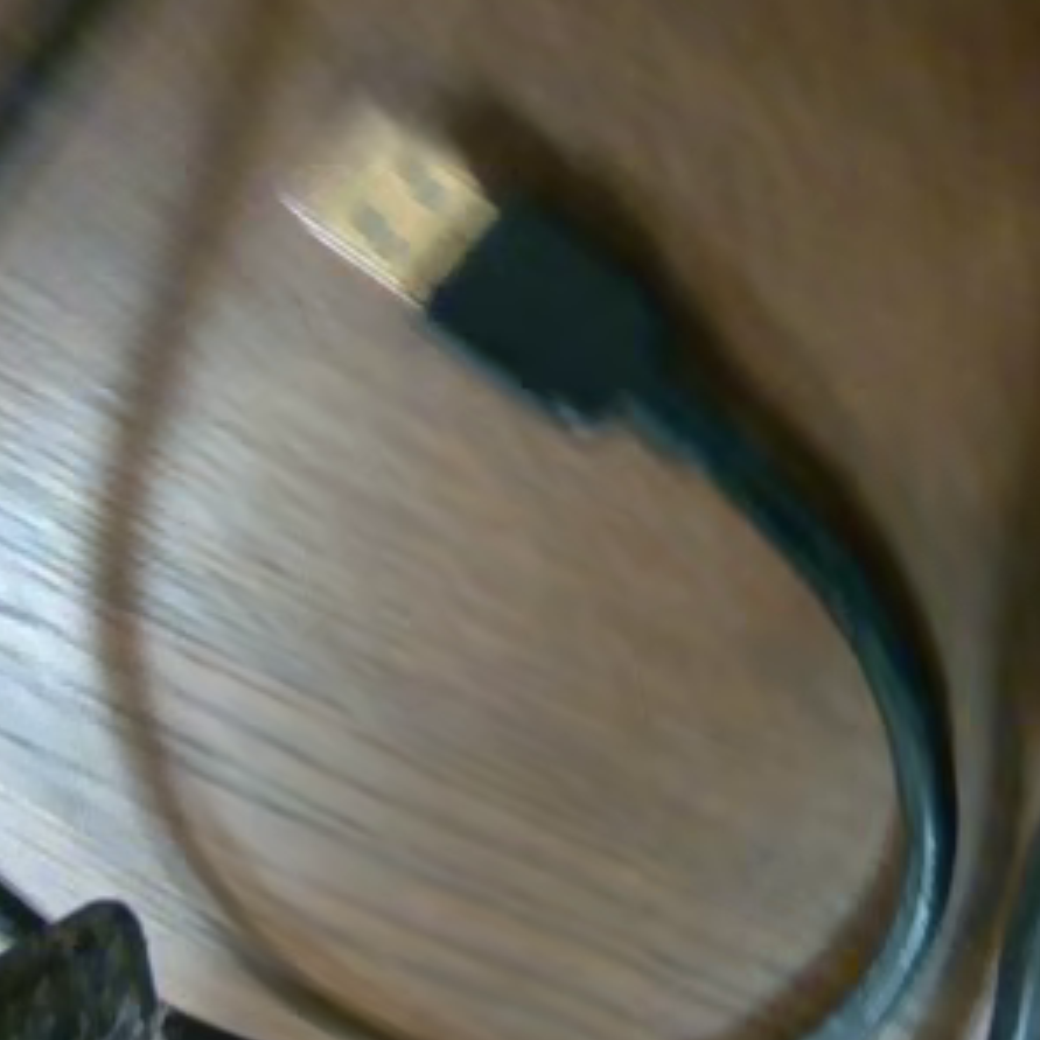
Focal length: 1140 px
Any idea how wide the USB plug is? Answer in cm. 1.5 centimeters wide.
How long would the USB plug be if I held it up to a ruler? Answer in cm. Somewhere around 3.9 centimeters.
